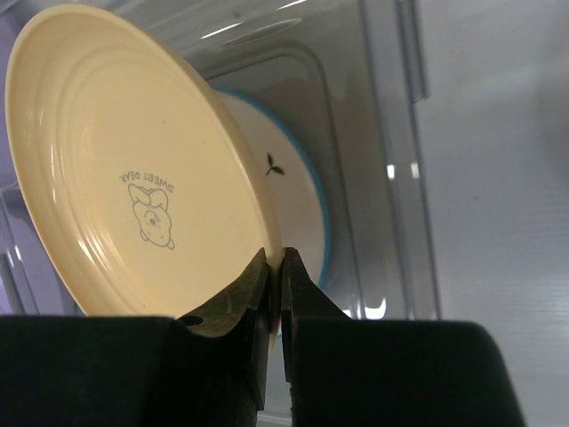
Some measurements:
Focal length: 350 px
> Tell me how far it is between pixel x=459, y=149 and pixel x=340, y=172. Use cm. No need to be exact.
7 cm
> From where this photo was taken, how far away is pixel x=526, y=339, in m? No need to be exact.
0.21 m
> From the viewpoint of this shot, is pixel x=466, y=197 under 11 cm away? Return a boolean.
false
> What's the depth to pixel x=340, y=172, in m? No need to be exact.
0.23 m
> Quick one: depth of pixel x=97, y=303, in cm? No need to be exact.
23 cm
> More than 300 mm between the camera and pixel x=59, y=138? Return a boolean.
false
